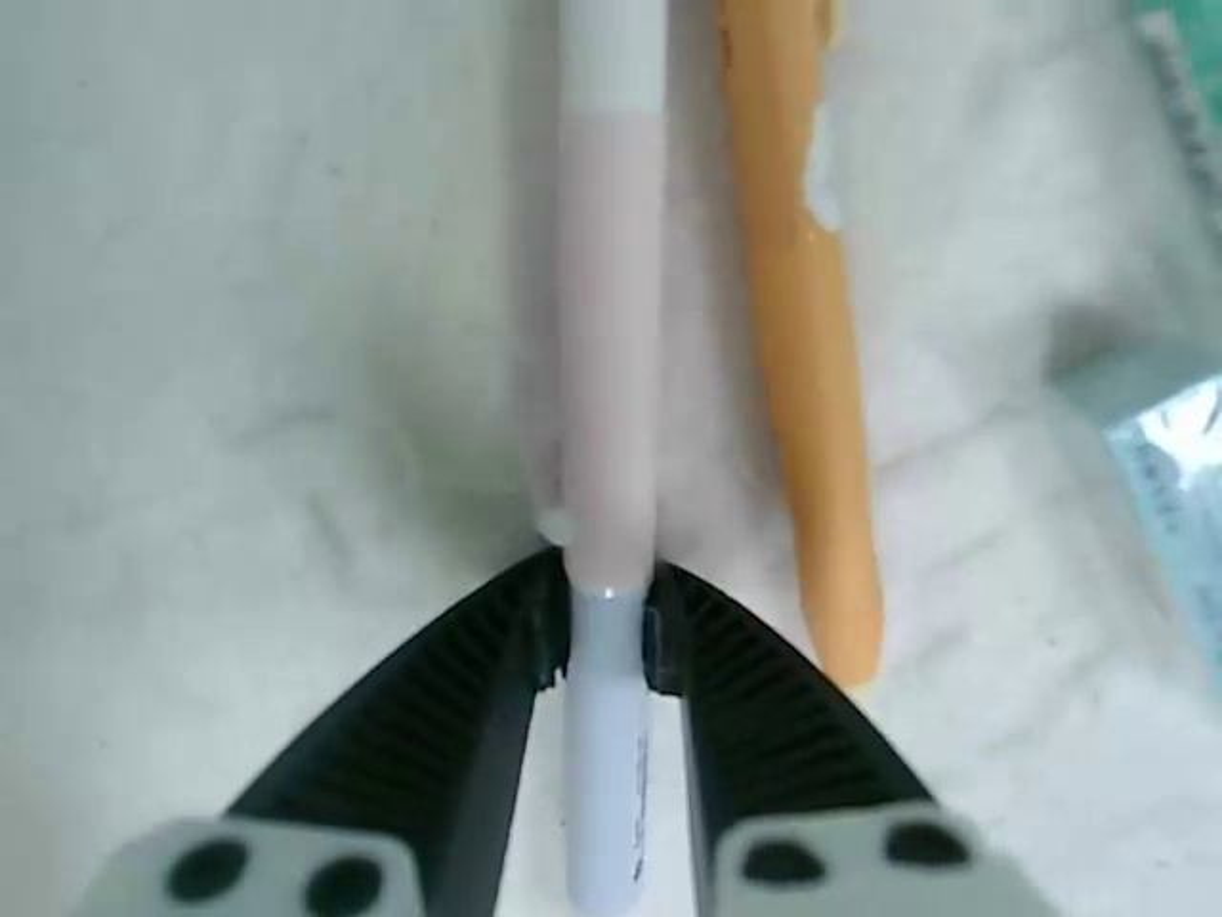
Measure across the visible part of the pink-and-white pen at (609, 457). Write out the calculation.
Physical size ≈ 1.4 cm
Edge pixels: (562, 456), (654, 459)
Apparent size = √((654 - 562)² + (459 - 456)²) = 92 px
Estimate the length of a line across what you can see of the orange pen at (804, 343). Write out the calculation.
Physical size ≈ 1.4 cm
Edge pixels: (756, 347), (854, 339)
Apparent size = √((854 - 756)² + (347 - 339)²) = 98 px
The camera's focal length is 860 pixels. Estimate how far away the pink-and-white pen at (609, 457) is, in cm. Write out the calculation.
Distance = focal length · physical size / apparent size = 860 · 1.4 / 92 = 13.1 cm
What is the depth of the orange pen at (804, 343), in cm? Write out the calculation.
Distance = focal length · physical size / apparent size = 860 · 1.4 / 98 = 12.3 cm
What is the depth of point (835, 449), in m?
0.12
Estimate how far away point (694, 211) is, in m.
0.13
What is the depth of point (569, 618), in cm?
12.9
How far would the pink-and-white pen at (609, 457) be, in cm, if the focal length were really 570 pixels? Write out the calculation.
Distance = focal length · physical size / apparent size = 570 · 1.4 / 92 = 8.7 cm
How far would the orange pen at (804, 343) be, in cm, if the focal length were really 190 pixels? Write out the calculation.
Distance = focal length · physical size / apparent size = 190 · 1.4 / 98 = 2.7 cm
